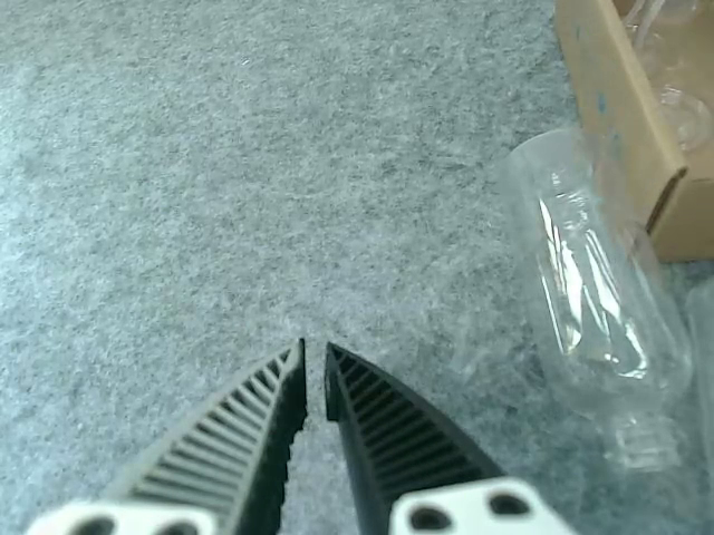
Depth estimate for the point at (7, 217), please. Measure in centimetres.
about 28.1 centimetres
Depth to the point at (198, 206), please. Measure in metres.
about 0.255 metres
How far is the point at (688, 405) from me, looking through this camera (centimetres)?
about 16.2 centimetres
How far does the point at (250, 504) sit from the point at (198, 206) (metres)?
about 0.201 metres
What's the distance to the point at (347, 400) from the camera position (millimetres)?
about 108 millimetres
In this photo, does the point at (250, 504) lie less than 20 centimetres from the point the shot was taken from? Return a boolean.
true
